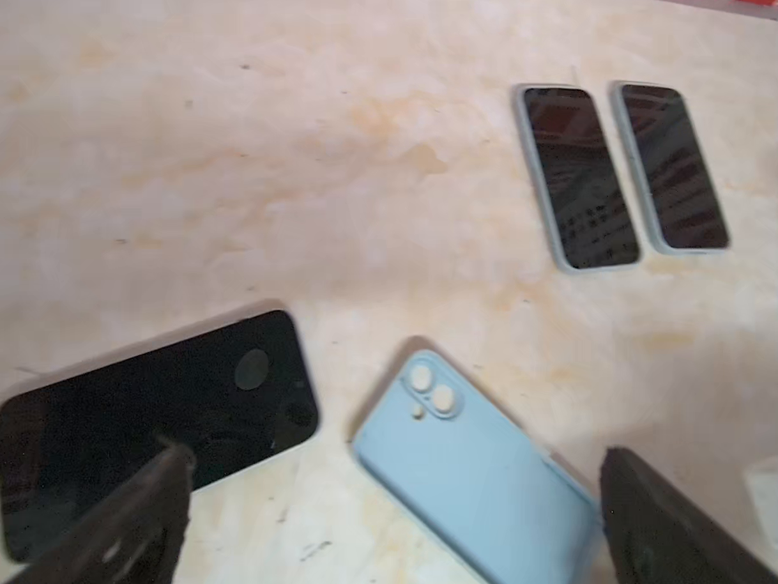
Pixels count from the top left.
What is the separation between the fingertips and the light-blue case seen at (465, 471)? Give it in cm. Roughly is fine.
About 18 centimeters from the light-blue case seen at (465, 471).

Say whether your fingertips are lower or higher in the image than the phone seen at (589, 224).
The fingertips are lower in the image.

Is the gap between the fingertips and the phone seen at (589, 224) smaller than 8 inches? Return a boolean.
False

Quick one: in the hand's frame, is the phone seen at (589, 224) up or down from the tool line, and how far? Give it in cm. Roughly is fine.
The gripper's vertical error to the phone seen at (589, 224), expressed in its own frame, is 5 centimeters down.

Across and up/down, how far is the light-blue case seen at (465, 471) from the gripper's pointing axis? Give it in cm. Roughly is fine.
In the end effector's frame, pointing the fingers straight at the light-blue case seen at (465, 471) calls for a shift of 4 centimeters to the right and 15 centimeters down.

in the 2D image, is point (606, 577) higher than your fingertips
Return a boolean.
False.

